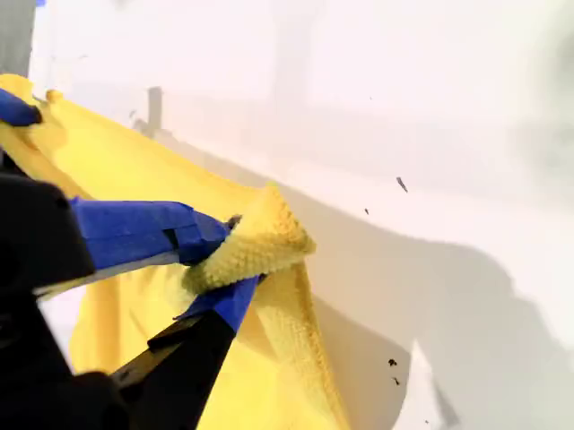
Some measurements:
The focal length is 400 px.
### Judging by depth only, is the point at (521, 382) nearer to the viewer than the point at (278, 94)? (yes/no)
yes

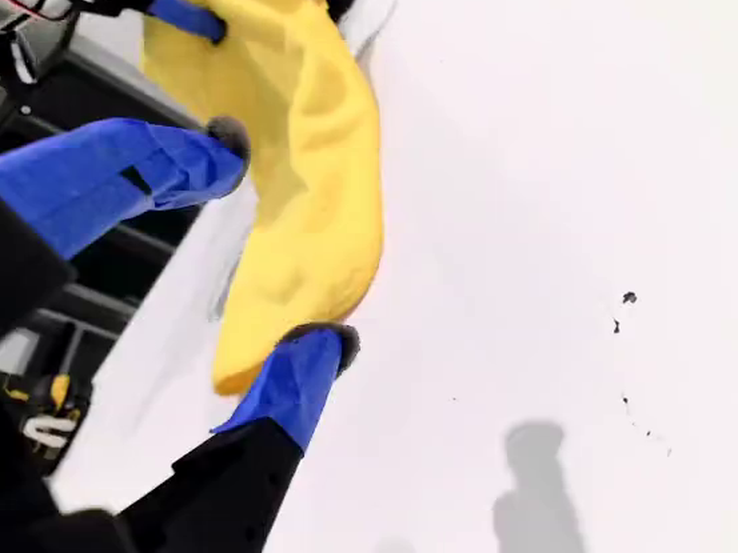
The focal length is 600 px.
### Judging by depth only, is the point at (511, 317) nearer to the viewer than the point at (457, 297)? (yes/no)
yes

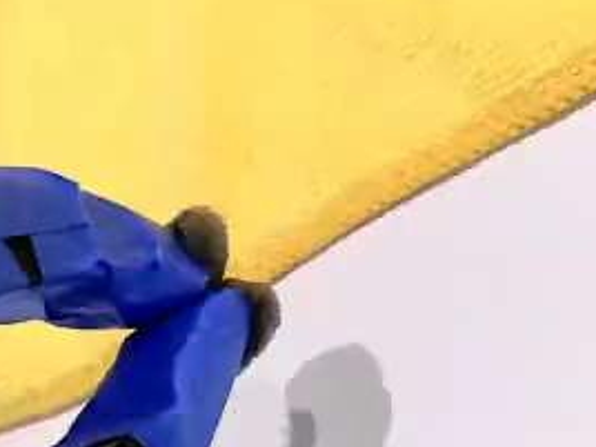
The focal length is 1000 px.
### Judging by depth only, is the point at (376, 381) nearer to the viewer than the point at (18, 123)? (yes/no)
yes

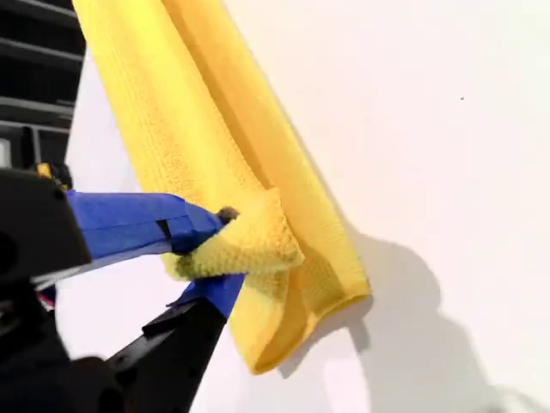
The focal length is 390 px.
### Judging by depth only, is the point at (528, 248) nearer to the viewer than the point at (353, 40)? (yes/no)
yes

